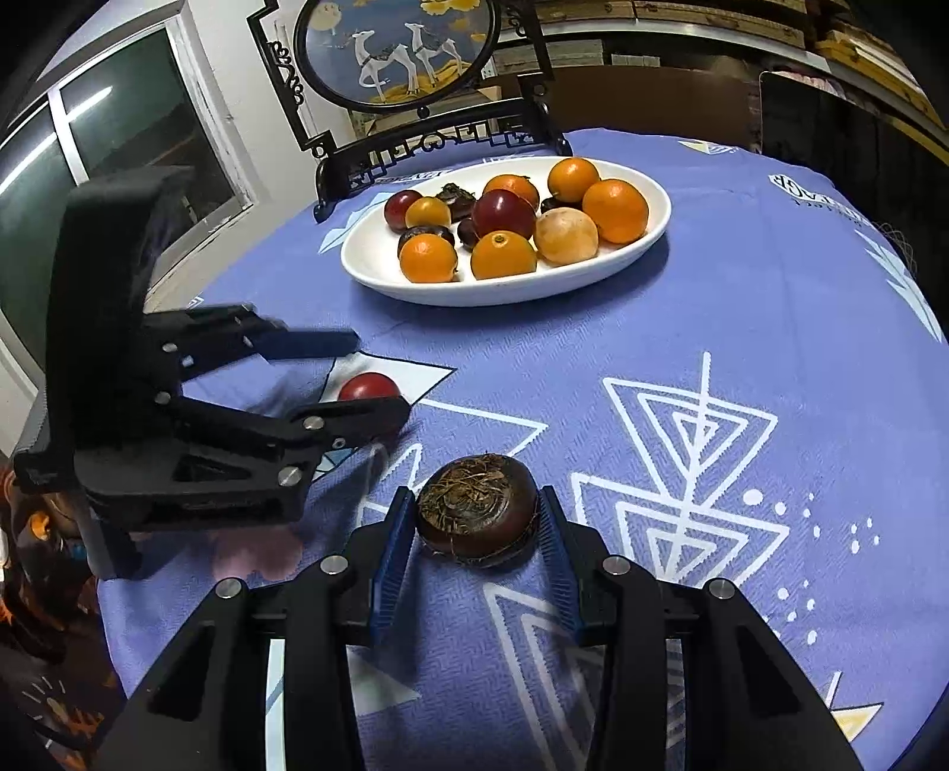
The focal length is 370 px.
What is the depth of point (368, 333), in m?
0.232
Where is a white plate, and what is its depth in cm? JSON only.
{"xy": [370, 261], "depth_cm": 26.5}
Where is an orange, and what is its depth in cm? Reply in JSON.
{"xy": [614, 204], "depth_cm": 19.3}
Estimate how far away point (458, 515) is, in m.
0.107
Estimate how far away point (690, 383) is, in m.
0.148
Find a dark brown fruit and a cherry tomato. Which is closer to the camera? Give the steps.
Dark brown fruit: at (475, 515), depth ~ 10.5 cm
Cherry tomato: at (370, 384), depth ~ 16.7 cm
Depths: 10.5 < 16.7
Answer: dark brown fruit
